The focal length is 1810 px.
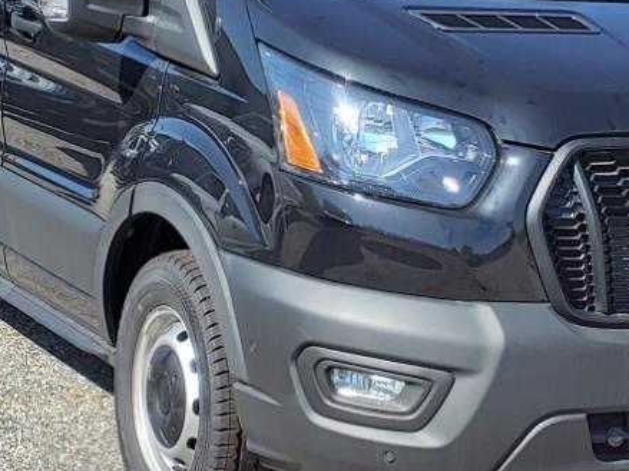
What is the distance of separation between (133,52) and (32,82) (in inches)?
28.2

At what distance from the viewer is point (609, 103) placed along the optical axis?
13.3 feet

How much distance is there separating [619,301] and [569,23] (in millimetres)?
759

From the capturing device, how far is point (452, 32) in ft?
13.9

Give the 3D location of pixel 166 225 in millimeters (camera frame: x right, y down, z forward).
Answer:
(-383, -27, 4716)

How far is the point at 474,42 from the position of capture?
13.8 feet

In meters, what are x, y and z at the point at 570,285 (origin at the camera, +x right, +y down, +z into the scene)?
(0.57, 0.11, 4.02)

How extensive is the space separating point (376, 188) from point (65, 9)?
3.90ft

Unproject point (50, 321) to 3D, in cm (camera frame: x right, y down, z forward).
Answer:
(-79, 26, 548)

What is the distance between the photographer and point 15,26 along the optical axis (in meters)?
5.54

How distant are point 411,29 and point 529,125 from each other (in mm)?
433

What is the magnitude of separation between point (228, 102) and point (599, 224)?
94 centimetres

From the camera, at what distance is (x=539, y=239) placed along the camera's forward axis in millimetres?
3958

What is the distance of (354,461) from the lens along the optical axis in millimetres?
4098

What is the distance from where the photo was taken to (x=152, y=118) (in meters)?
4.69

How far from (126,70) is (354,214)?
111cm

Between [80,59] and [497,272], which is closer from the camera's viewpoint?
[497,272]

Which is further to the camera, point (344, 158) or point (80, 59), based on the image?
point (80, 59)

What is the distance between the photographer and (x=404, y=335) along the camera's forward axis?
3.97 metres

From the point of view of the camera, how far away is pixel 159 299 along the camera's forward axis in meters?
4.60
